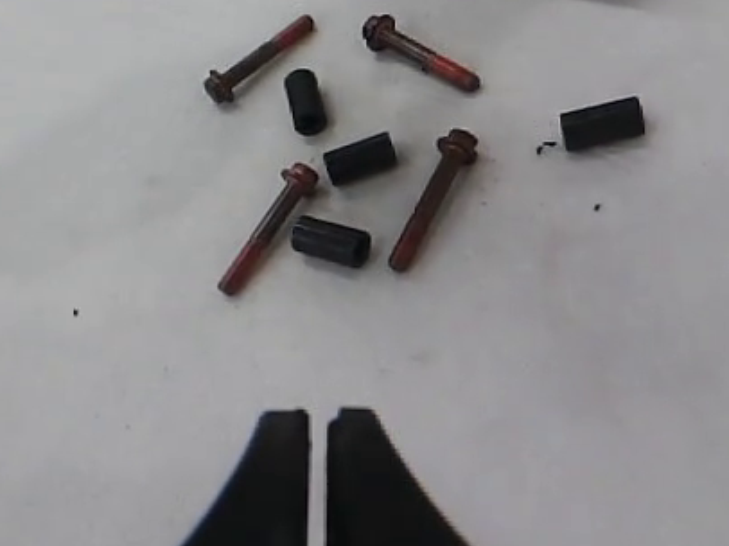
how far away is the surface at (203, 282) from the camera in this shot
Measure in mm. The surface at (203, 282) sits about 430 millimeters away.
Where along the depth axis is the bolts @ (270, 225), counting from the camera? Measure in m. 0.426 meters.
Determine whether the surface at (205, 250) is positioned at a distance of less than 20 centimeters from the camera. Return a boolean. False
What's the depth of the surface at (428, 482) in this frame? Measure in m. About 0.350 meters from the camera.
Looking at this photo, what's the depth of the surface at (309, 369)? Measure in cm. I'd say 38.9 centimeters.
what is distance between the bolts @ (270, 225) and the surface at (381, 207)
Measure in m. It comes to 0.055 meters.
